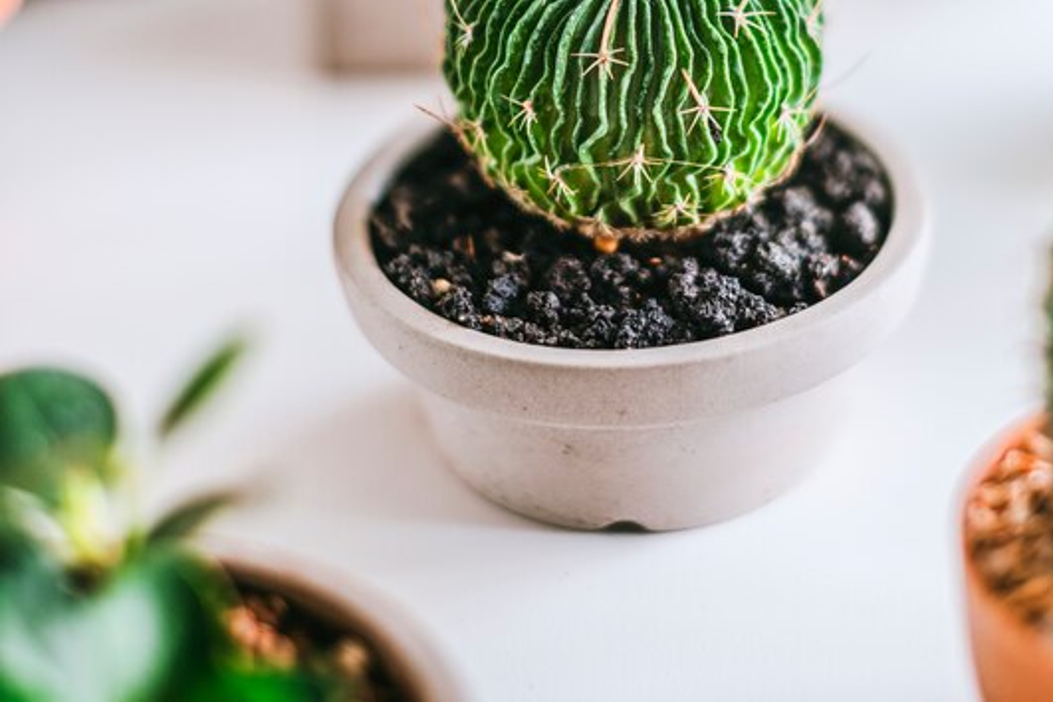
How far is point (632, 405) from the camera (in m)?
0.378
